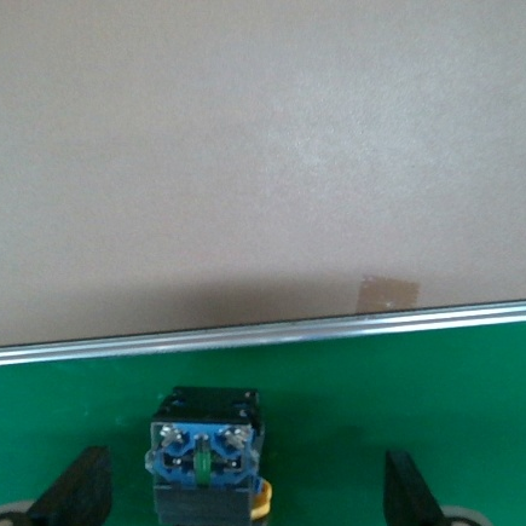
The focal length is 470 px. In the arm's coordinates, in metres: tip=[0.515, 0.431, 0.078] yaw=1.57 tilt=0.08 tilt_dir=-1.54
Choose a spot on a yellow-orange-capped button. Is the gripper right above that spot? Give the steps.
Yellow-orange-capped button: at (204, 464)
Going straight down, the gripper lands at: (251, 462)
Gap right in the picture ≈ -0.011 m
Gap up in the picture ≈ 0.010 m
Picture right, in the arm's axes = (cos(yaw), sin(yaw)) = (cos(1.57), sin(1.57)) = (0.001, 1.000)
Picture up, in the arm's axes = (-sin(yaw), cos(yaw)) = (-1.000, 0.001)
Move = gap right * picture right + gap up * picture up = -0.011 * (0.001, 1.000) + 0.010 * (-1.000, 0.001) = (-0.010, -0.011) m
Target = tip + move = (0.515, 0.431) + (-0.010, -0.011) = (0.505, 0.420) m
Distance to move = sqrt((-0.010)^2 + (-0.011)^2) = 0.015 m
Lined up (within 0.02 m)? 0.015 < 0.02, so yes
